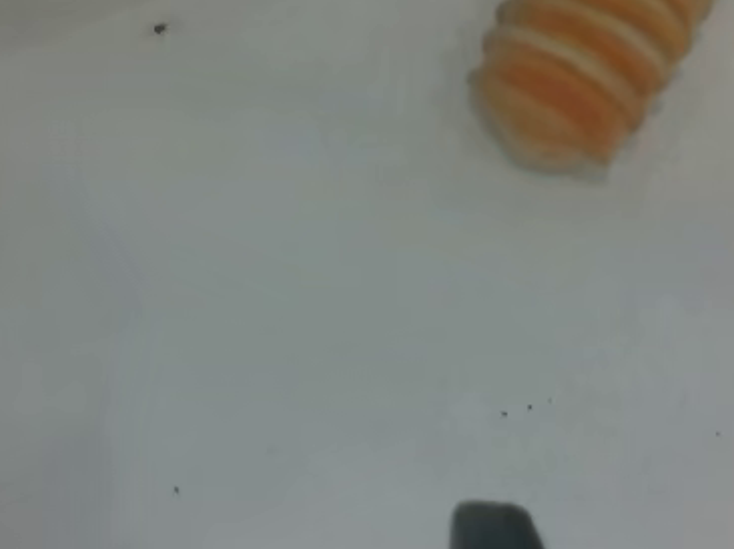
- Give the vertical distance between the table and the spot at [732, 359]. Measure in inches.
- Around 0.0 inches
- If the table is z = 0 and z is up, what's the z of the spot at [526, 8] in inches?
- Around 1.5 inches
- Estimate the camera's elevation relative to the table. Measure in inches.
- Around 15.9 inches
